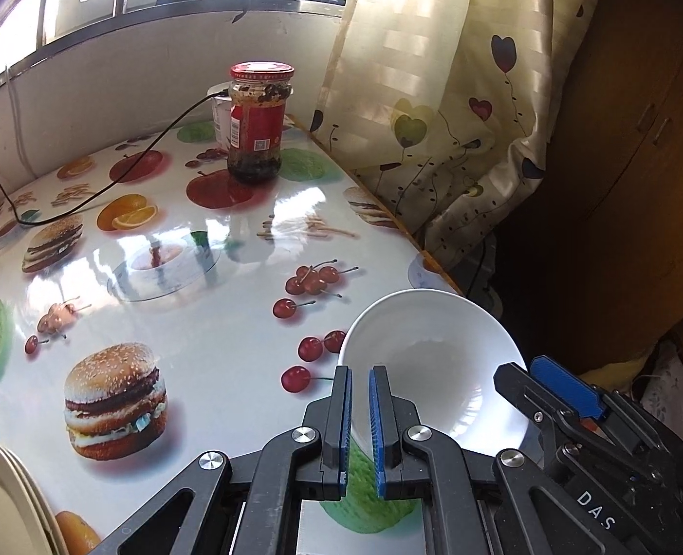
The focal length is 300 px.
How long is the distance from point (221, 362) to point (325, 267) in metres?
0.12

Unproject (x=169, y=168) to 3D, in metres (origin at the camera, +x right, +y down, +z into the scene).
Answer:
(-0.225, -0.146, 0.327)

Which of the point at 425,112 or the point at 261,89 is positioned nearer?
the point at 261,89

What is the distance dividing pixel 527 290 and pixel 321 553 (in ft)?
3.05

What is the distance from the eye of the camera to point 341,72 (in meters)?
0.39

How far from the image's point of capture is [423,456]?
0.07 meters

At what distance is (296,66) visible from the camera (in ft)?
1.43

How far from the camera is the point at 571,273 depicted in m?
0.68

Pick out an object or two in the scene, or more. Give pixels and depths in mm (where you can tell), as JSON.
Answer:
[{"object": "wooden cabinet", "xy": [652, 167]}, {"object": "curtain", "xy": [436, 118]}, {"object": "white cup", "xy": [222, 117], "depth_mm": 317}, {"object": "black cable", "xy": [109, 186]}, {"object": "table", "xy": [223, 333], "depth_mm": 206}, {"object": "top bowl", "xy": [436, 362], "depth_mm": 153}]

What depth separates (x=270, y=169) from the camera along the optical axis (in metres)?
0.32

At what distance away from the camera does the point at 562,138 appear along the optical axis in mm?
591

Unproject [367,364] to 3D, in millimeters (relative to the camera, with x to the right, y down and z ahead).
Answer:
(13, 43, 143)

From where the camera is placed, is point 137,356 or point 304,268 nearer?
point 137,356

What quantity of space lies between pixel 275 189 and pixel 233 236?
0.292ft

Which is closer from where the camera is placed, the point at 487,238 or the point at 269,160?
the point at 269,160

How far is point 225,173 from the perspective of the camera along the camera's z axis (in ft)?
1.10

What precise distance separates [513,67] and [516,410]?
45.7 cm

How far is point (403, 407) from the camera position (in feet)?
0.30
